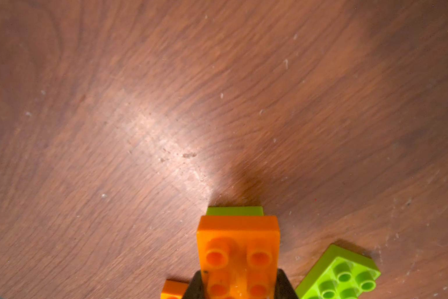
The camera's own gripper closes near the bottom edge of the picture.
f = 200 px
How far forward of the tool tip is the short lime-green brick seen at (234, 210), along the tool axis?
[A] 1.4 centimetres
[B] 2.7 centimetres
[B]
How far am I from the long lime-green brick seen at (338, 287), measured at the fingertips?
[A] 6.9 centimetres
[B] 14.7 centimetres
[A]
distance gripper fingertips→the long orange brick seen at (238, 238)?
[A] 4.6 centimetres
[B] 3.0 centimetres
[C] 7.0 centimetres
[B]
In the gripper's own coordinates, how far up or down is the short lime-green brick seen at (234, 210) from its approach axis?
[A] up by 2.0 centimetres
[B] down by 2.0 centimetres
[A]
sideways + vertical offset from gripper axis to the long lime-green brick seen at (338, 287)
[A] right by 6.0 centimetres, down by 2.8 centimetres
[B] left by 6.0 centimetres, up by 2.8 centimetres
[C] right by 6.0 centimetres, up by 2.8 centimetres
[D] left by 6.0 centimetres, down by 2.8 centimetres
[A]
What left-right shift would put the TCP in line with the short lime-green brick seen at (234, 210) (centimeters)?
Left by 0.6 centimetres
